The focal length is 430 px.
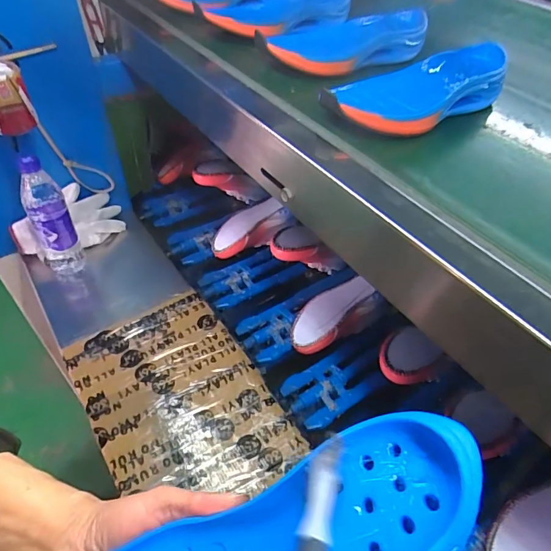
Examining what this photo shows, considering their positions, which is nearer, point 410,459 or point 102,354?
point 410,459

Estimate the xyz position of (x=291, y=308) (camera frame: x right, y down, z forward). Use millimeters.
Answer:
(29, 62, 803)

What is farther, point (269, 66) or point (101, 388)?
point (101, 388)

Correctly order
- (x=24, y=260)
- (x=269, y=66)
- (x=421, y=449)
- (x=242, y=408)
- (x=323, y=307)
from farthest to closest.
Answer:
(x=24, y=260)
(x=323, y=307)
(x=242, y=408)
(x=269, y=66)
(x=421, y=449)

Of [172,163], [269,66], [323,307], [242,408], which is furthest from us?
[172,163]

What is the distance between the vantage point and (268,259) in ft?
2.910

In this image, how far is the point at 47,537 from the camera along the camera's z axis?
0.268 metres

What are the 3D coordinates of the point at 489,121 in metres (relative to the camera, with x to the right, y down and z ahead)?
(0.245, -0.176, 0.492)

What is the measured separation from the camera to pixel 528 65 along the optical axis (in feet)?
1.936

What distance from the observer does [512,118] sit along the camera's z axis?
1.616 ft

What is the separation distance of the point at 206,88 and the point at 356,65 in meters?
0.191

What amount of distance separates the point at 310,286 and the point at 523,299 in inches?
21.76

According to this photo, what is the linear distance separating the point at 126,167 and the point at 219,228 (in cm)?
22.5

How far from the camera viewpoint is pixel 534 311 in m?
0.285

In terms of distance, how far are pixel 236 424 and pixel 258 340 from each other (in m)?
0.168

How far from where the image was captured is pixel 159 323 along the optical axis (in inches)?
28.83

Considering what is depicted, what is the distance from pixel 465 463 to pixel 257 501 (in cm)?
11.2

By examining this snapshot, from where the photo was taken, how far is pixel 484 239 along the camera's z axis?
342 millimetres

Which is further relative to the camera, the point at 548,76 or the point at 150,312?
the point at 150,312

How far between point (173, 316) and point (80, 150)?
14.86 inches

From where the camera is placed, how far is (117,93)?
0.788m

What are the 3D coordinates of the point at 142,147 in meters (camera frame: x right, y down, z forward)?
(-0.283, -0.271, 0.912)

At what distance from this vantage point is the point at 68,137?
810 millimetres
